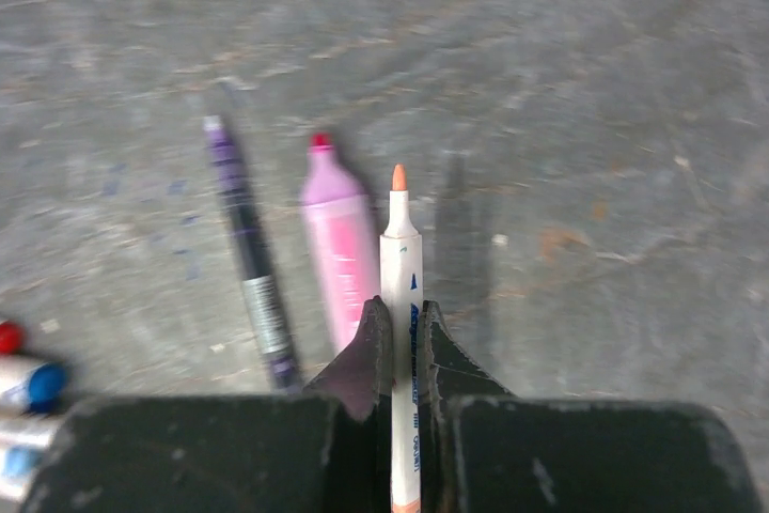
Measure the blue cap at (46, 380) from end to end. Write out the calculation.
Real span ≈ 1.6 cm
Edge pixels: (46, 363), (46, 402)
Apparent span = 402 - 363 = 39 px
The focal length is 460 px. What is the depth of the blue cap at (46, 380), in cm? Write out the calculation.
Depth = focal length × real span / apparent span = 460 × 1.6 / 39 = 18.9 cm
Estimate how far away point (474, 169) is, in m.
0.174
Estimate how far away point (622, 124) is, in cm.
16.9
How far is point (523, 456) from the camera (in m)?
0.032
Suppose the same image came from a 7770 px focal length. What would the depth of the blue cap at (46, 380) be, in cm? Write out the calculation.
Depth = focal length × real span / apparent span = 7770 × 1.6 / 39 = 318.8 cm
